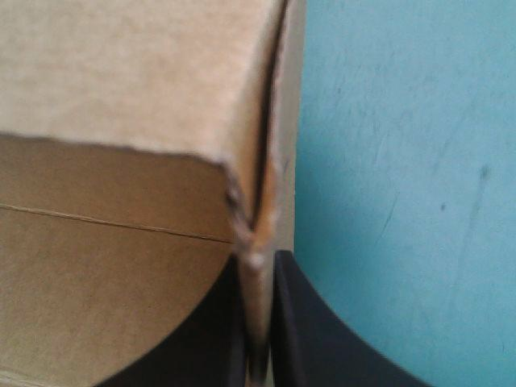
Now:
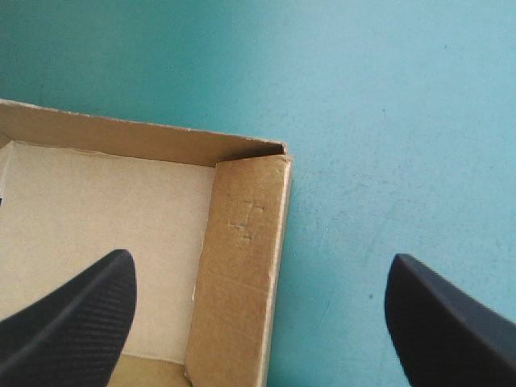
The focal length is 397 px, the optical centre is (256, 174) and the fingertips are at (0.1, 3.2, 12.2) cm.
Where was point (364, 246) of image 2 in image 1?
[434, 150]
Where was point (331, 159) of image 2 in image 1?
[391, 50]
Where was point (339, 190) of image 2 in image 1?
[402, 86]
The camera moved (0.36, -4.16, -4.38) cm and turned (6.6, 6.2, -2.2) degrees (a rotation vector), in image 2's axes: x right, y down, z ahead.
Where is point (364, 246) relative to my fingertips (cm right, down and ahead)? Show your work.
Match in image 1: (434, 150)
Lens distortion: small
Corrected for the turn = (434, 150) rotated by (-6.6, -6.2, 2.2) degrees = (385, 202)
Parallax in y = 202 − 246 = -44 px
Pixels from centre = 202 − 174 = 28 px
Depth = (focal length × move down − pixels from centre × move ahead) / parallax = (397 × (-4.16) − 28 × (-4.38)) / (-44) = (-1651.52 − (-122.64)) / (-44) = -1528.88 / (-44) = 34.7 cm
Right of the camera ≈ 9.3 cm
Down from the camera ≈ 6.2 cm
Offset = (right, down, depth) − fingertips = (9.3, 6.2, 34.7) − (0.1, 3.2, 12.2) = (9.2, 3.0, 22.5) cm
Between the fingers? no
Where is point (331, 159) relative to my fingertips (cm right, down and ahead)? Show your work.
Match in image 1: (391, 50)
Lens distortion: small
Corrected for the turn = (391, 50) rotated by (-6.6, -6.2, 2.2) degrees = (345, 106)
Parallax in y = 106 − 159 = -53 px
Pixels from centre = 106 − 174 = -68 px
Depth = (focal length × move down − pixels from centre × move ahead) / parallax = (397 × (-4.16) − (-68) × (-4.38)) / (-53) = (-1651.52 − 297.84) / (-53) = -1949.36 / (-53) = 36.8 cm
Right of the camera = (x − centre x) × depth / focal length = (331 − 256) × 36.8 / 397 = 7.0 cm
Down from the camera = (y − centre y) × depth / focal length = (159 − 174) × 36.8 / 397 = -1.4 cm
Offset = (right, down, depth) − fingertips = (7.0, -1.4, 36.8) − (0.1, 3.2, 12.2) = (6.9, -4.6, 24.6) cm
Between the fingers? no
